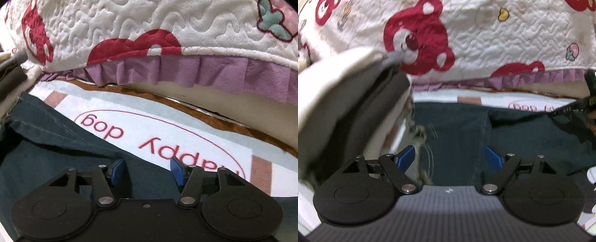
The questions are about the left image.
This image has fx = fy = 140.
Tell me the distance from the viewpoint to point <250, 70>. About 4.7 inches.
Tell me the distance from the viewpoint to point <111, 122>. About 8.1 inches.
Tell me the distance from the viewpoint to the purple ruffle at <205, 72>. About 6.3 inches.
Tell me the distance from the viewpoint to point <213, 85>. About 6.6 inches.
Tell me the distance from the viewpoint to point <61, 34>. About 7.9 inches.
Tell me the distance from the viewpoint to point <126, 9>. About 5.3 inches.
